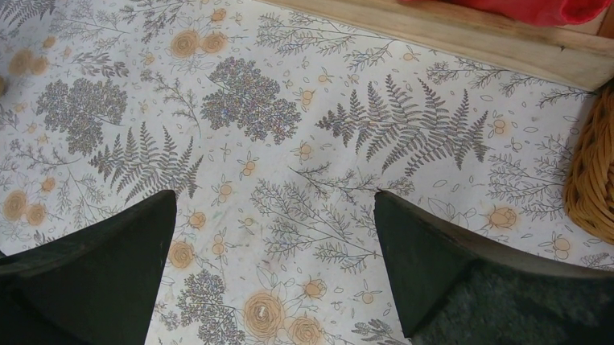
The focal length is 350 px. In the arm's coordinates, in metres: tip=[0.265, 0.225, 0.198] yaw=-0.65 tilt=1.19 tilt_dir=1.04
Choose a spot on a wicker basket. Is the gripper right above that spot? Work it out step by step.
Wicker basket: at (589, 187)
Where the gripper would land: (334, 231)
Gap right in the picture ≈ 0.178 m
Gap up in the picture ≈ 0.021 m
Picture right, in the arm's axes = (cos(yaw), sin(yaw)) = (cos(-0.65), sin(-0.65)) = (0.796, -0.605)
Picture up, in the arm's axes = (-sin(yaw), cos(yaw)) = (0.605, 0.796)
Move = gap right · picture right + gap up · picture up = 0.178 · (0.796, -0.605) + 0.021 · (0.605, 0.796) = (0.154, -0.091) m
Goal = tip + move = (0.265, 0.225) + (0.154, -0.091) = (0.419, 0.134) m
Distance to move = √(0.154² + (-0.091)²) = 0.179 m
Lined up (within 0.02 m)? 0.179 ≥ 0.02, so no
